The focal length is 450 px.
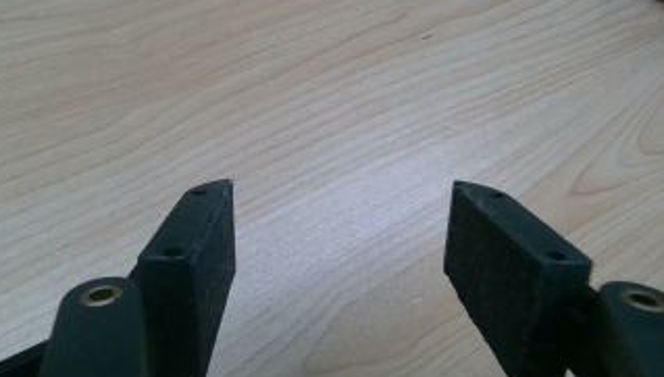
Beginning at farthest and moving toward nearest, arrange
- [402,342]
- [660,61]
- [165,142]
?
1. [660,61]
2. [165,142]
3. [402,342]

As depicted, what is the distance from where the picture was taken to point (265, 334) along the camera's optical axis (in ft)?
0.470

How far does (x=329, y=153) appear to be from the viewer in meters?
0.190

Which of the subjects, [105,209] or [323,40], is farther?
[323,40]

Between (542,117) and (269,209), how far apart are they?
13.4 cm

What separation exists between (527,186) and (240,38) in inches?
5.98

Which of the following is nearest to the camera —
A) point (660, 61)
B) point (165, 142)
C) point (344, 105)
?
point (165, 142)

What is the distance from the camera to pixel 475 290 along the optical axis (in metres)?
0.093

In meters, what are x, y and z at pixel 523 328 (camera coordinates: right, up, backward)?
(0.032, -0.023, -0.077)

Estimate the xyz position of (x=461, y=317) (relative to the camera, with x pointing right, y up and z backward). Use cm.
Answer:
(4.3, -4.3, -15.4)

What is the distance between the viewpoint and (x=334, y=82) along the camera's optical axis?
21.5 cm

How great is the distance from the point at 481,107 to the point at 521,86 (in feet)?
0.090

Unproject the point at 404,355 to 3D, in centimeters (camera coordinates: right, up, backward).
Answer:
(2.3, -5.3, -14.5)

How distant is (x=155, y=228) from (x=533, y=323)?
0.130 metres

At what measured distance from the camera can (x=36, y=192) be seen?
16.4cm

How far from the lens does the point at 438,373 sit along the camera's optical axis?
14.3 cm

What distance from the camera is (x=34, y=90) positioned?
194 mm

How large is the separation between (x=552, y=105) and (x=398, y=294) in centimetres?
12.7

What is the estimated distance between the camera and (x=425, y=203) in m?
0.180

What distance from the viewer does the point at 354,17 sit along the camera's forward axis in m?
0.246

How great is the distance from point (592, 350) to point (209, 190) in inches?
2.89

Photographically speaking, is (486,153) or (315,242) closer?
(315,242)

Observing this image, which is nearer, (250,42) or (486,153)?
(486,153)
